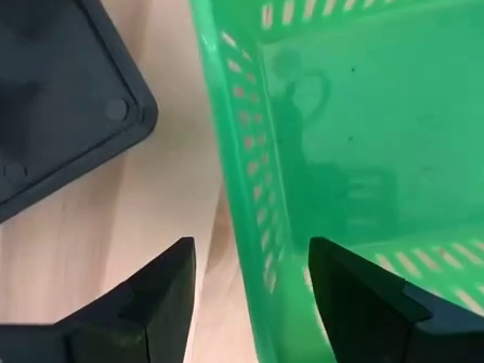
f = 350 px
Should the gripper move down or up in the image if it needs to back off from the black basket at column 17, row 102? Down.
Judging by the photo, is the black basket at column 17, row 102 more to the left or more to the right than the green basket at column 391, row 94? Left.
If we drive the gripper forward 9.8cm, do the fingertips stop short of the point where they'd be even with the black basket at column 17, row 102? No.
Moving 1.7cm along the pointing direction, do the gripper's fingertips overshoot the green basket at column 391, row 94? No.
